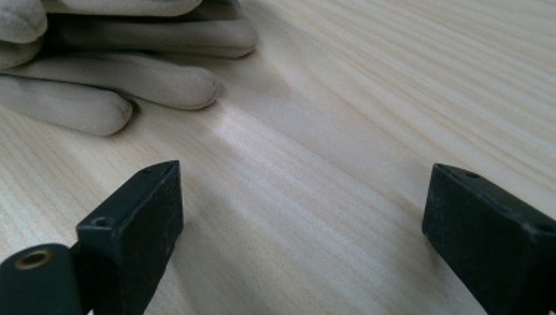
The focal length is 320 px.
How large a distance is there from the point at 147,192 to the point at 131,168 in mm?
52

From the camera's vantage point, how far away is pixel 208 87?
0.123 meters

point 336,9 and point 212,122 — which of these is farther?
point 336,9

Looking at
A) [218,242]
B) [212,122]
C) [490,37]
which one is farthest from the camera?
[490,37]

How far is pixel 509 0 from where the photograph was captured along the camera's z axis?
0.161 m

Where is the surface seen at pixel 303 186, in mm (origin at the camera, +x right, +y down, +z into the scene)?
(9, 10, 114)

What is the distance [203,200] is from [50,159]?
6.0cm

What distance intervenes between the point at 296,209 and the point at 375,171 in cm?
3.3

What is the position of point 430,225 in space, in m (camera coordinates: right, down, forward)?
(0.047, 0.021, 0.099)

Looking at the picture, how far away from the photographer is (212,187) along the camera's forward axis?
113 mm

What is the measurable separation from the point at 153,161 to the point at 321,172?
0.203 feet

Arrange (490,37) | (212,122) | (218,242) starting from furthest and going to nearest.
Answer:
1. (490,37)
2. (212,122)
3. (218,242)

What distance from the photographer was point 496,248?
2.57 inches

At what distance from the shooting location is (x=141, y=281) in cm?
6.7

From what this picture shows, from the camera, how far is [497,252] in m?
0.065

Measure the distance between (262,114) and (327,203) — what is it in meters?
0.044

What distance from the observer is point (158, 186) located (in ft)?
0.240

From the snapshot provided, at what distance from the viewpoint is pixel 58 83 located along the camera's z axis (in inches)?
4.29

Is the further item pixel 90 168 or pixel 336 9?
pixel 336 9

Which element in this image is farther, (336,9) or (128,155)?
(336,9)

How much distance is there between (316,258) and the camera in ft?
0.336

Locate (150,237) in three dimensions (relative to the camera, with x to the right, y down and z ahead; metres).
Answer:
(-0.028, 0.018, 0.070)
